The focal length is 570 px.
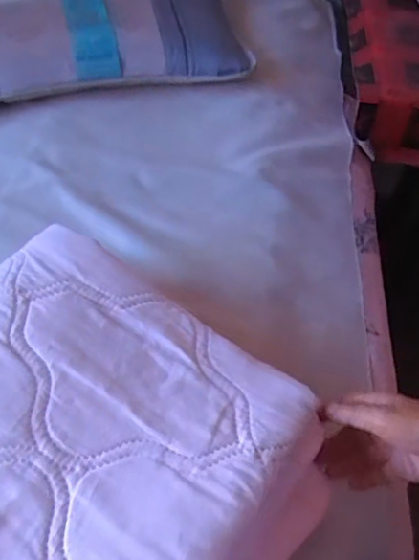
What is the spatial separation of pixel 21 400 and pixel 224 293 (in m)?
0.28

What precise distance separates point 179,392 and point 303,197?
1.184 feet

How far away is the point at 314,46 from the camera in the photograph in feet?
3.11

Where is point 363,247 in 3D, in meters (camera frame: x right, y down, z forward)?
(0.190, -0.040, 0.704)

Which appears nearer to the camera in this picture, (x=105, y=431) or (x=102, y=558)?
(x=102, y=558)

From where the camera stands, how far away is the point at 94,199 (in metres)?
0.69

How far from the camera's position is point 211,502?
38.2cm

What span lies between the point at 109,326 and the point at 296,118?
459 mm

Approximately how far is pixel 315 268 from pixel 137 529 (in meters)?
0.38

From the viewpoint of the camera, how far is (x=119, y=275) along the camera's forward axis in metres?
0.50

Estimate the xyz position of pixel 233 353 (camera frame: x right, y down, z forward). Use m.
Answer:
(0.020, 0.061, 0.471)

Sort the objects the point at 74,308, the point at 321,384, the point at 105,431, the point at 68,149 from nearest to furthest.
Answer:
the point at 105,431 → the point at 74,308 → the point at 321,384 → the point at 68,149

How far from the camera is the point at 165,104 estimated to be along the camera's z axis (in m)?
0.77

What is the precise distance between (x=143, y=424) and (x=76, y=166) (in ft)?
1.34

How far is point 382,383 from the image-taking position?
23.16 inches

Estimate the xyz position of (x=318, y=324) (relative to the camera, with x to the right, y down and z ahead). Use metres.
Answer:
(0.119, 0.049, 0.625)

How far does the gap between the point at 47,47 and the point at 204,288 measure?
0.42 meters

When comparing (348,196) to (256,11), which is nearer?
(348,196)

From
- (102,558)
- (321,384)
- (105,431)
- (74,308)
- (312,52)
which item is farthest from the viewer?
(312,52)

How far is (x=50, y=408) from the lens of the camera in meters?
0.41

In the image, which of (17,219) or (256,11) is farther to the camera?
(256,11)

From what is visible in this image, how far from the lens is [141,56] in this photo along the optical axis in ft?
2.54

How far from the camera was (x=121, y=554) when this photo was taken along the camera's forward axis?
0.36 meters
